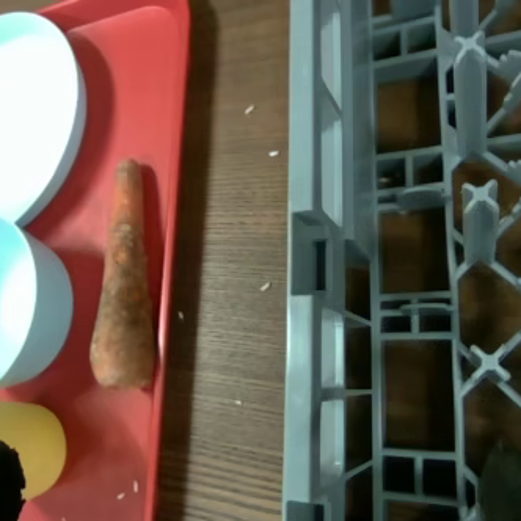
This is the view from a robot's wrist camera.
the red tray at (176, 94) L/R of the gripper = left
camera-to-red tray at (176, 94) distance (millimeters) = 317
